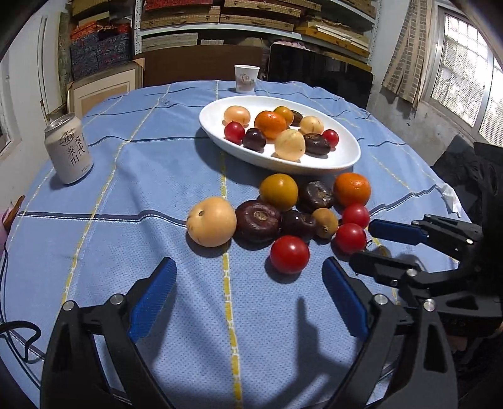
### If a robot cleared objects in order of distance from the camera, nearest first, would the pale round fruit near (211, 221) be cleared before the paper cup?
Yes

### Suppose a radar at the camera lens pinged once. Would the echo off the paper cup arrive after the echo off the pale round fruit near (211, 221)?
Yes

